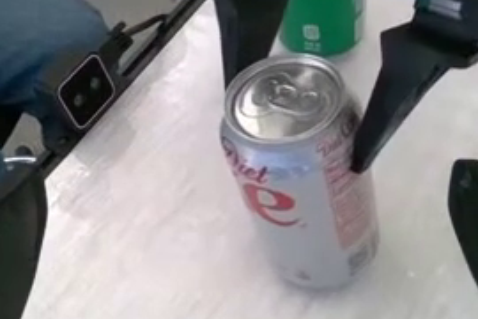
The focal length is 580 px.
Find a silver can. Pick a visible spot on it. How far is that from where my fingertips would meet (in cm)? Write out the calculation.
Where the fingertips would meet: at (251, 194), depth ~ 10.9 cm
Silver can: at (303, 188), depth ~ 24.8 cm
Ahead = object depth - fingertip depth = 24.8 - 10.9 = 13.9 cm
Right of the fingertips ~ 3.6 cm
Down from the fingertips ~ 2.1 cm
Total distance = sqrt(ahead**2 + right**2 + down**2) = sqrt(13.9**2 + 3.6**2 + 2.1**2) = 14.5 cm
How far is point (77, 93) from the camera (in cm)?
40.0
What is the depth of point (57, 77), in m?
0.39
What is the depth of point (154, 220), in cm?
36.6
